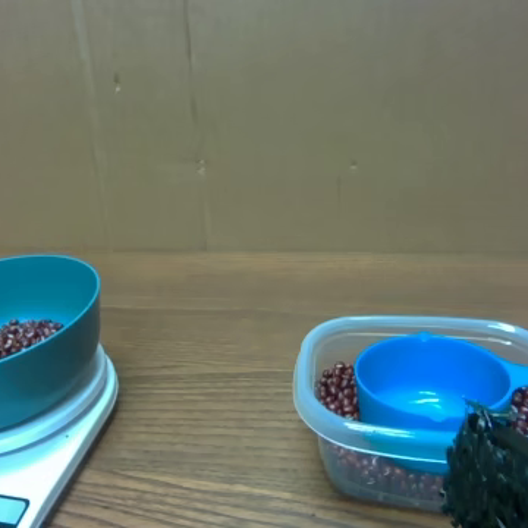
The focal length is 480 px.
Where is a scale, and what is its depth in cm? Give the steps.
Location: (43, 446)
Edges: (20, 424), (80, 463)
Size in the image = √((80 − 20)² + (463 − 424)²) = 72 px
True size ≈ 4.8 cm
Distance from the camera = focal length × true size ÷ size in the image = 480 × 4.8 ÷ 72 = 32.0 cm
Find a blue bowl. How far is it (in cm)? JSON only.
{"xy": [40, 286], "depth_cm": 41.4}
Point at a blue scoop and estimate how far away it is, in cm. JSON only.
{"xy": [424, 371], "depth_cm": 31.7}
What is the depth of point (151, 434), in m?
0.35
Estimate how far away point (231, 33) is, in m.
0.54
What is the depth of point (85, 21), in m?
0.57
